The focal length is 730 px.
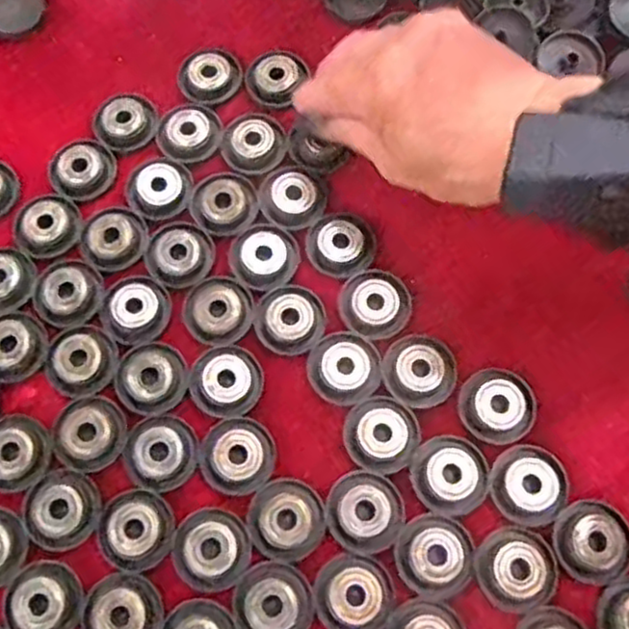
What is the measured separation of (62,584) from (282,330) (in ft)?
0.47

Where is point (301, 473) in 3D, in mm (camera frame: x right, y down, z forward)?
(-6, 69, 321)

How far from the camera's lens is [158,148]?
0.36 m

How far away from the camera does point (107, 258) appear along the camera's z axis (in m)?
0.35

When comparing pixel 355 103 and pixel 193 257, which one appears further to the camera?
pixel 193 257

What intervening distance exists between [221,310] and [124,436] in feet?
0.23

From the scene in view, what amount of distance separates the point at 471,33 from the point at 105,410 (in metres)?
0.22

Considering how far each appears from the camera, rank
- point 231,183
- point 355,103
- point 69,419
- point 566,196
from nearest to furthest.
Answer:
point 566,196 → point 355,103 → point 69,419 → point 231,183

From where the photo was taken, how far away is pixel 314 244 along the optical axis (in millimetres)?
353

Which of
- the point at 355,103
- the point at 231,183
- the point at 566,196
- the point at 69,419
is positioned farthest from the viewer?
the point at 231,183

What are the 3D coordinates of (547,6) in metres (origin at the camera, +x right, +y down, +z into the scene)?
(0.122, -0.161, 0.384)

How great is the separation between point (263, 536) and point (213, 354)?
82 millimetres

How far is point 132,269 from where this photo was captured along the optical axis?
34.5 centimetres

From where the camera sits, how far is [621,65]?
0.38 m

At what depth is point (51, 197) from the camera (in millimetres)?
354

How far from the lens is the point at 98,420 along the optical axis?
12.76 inches

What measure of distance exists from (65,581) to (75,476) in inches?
1.67

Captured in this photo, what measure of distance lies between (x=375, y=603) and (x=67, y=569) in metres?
0.13

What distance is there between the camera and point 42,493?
314 millimetres

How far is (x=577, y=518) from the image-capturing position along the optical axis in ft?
1.06

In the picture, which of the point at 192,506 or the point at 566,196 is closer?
the point at 566,196

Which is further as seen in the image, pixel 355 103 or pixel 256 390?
pixel 256 390

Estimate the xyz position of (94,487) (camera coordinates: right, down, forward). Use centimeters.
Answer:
(-9.5, 7.5, 31.6)
